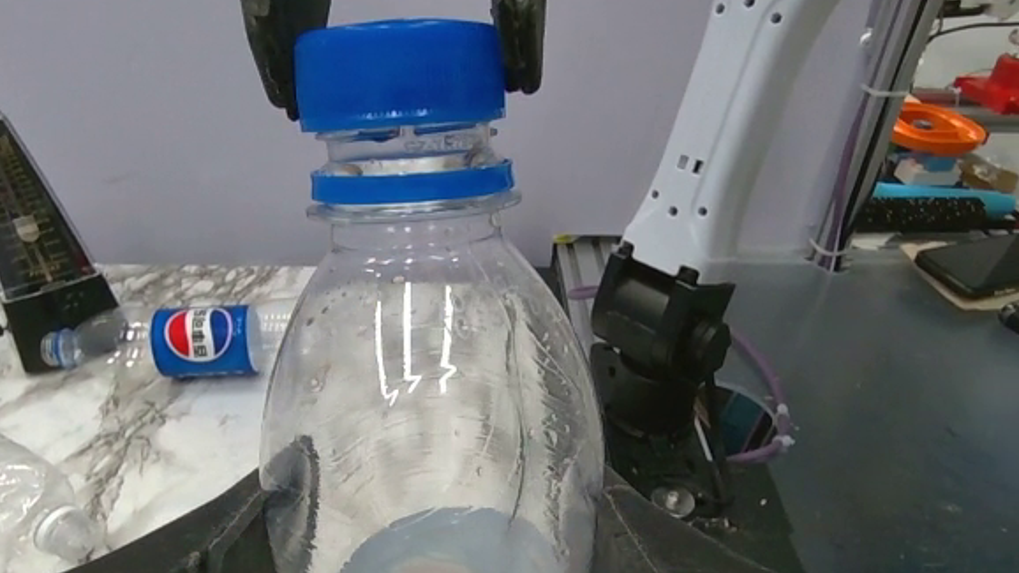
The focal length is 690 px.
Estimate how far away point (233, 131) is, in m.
0.703
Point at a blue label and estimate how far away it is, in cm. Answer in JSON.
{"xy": [201, 341], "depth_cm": 55.5}
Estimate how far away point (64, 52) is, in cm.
65.8
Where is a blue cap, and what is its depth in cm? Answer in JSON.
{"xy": [369, 76], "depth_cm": 8.5}
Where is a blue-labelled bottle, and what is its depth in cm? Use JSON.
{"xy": [432, 434], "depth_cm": 9.6}
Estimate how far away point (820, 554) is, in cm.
45.2
